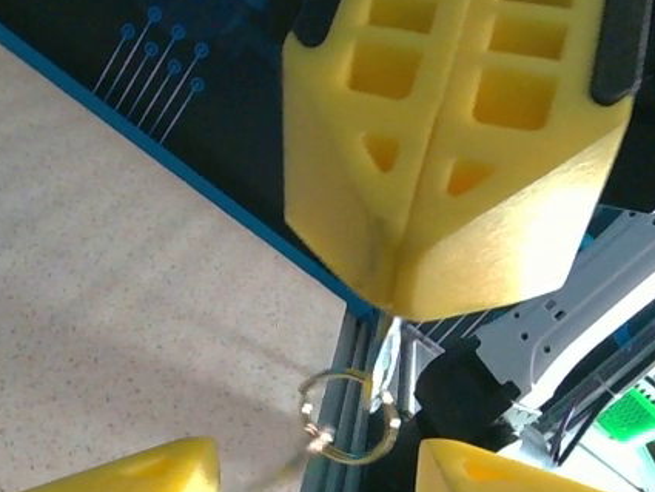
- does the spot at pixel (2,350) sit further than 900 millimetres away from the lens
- No.
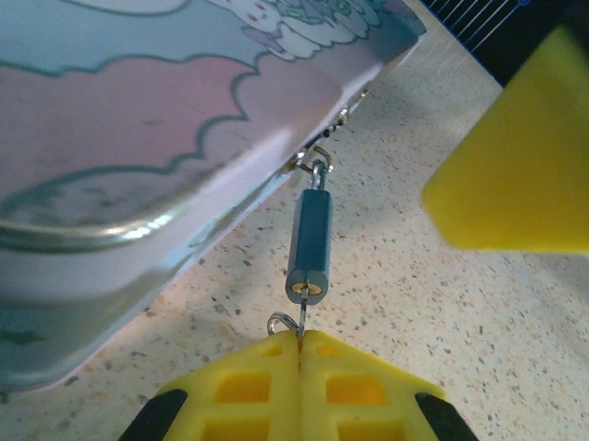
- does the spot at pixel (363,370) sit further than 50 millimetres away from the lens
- Yes.
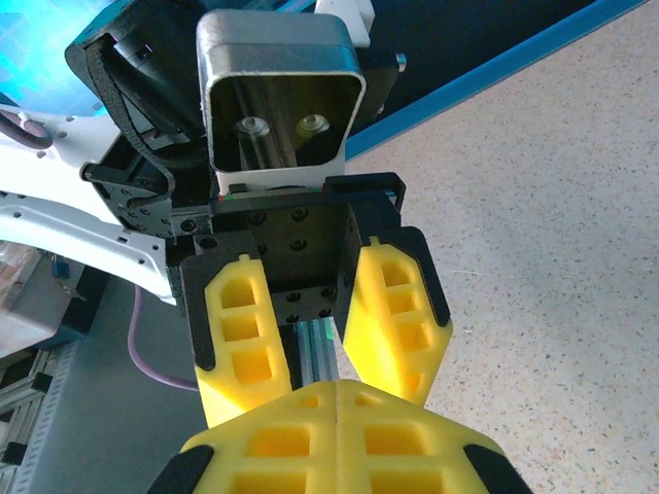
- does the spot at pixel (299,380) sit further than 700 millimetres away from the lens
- No.
